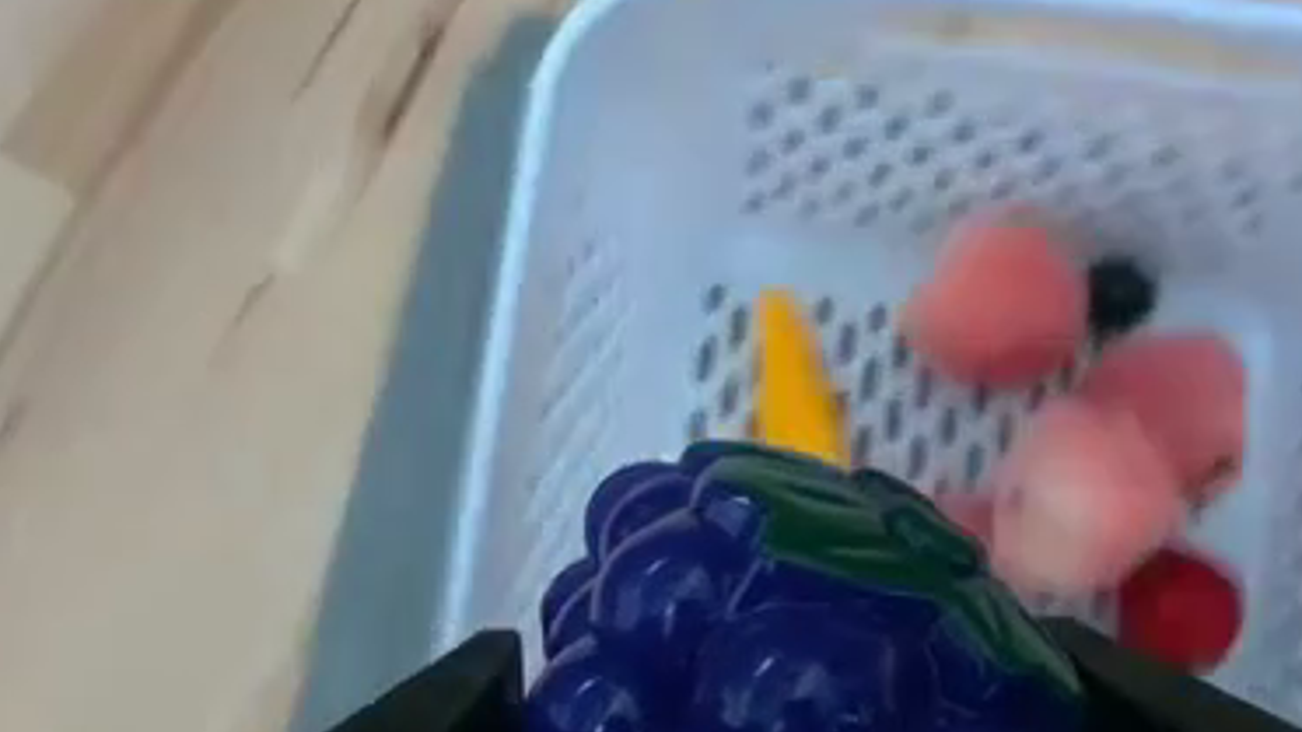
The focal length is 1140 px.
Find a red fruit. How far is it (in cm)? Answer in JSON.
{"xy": [999, 306], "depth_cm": 19.8}
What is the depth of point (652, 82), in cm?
16.9
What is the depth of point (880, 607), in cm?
8.9
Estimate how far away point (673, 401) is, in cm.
22.6
